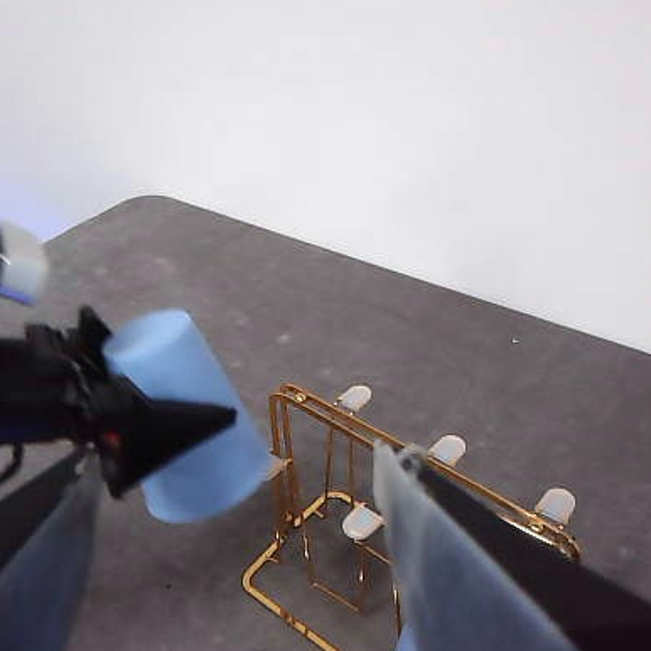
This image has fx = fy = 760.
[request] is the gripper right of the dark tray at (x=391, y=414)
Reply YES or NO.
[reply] This image doesn't seem to have a dark tray in it.
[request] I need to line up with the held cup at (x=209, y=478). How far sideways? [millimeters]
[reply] 25mm left.
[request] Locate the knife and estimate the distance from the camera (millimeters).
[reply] I can't find the knife in this picture.
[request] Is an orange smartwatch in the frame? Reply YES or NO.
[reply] NO.
